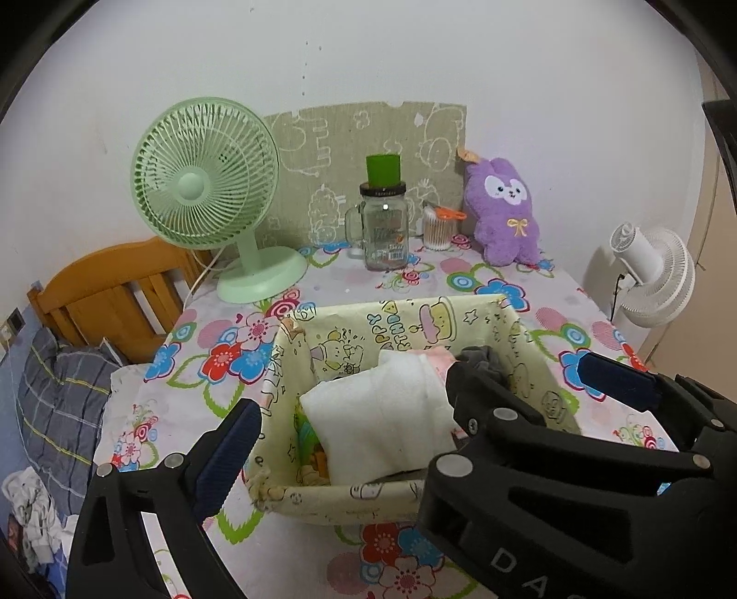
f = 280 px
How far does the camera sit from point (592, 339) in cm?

Roughly 30.4 centimetres

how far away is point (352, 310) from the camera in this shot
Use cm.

Roughly 22.9 centimetres

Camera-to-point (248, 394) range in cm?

Roughly 28.3 centimetres

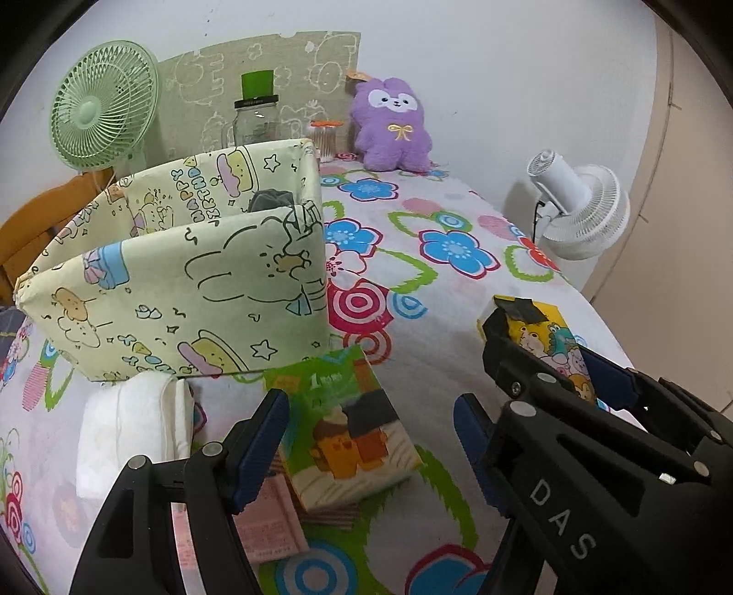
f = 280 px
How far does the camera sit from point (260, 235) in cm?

Roughly 9.0 centimetres

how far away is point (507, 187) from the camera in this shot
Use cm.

Roughly 64.6 centimetres

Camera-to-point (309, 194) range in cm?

Roughly 9.9 centimetres

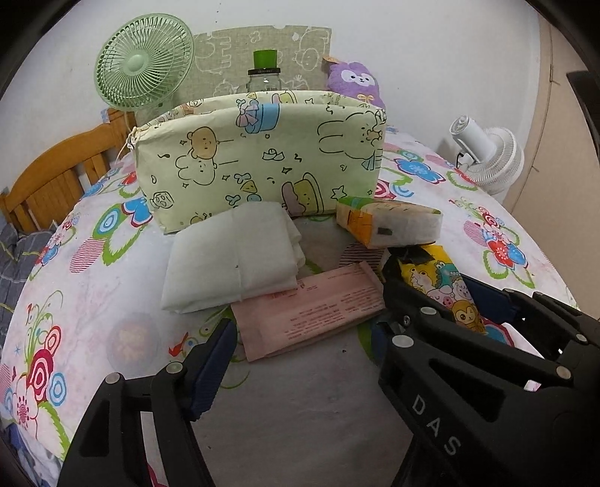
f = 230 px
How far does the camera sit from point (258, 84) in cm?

Roughly 37.1 centimetres

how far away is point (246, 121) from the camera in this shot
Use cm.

Roughly 12.5 centimetres

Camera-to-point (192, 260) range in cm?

Roughly 13.0 centimetres

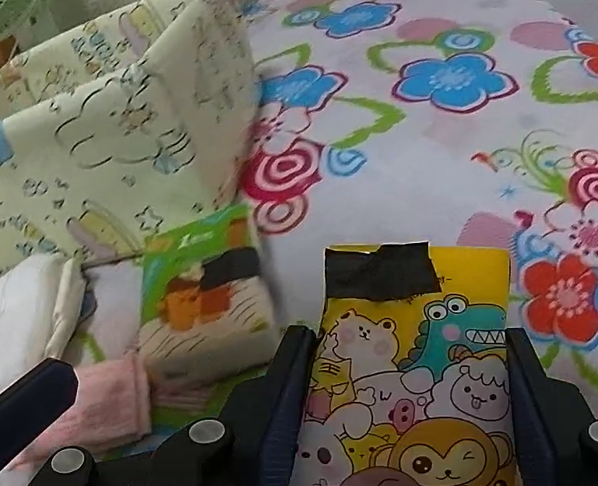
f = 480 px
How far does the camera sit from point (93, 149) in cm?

Roughly 19.6 centimetres

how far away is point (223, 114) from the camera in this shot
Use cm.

Roughly 24.5 centimetres

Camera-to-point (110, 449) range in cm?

Roughly 16.9 centimetres

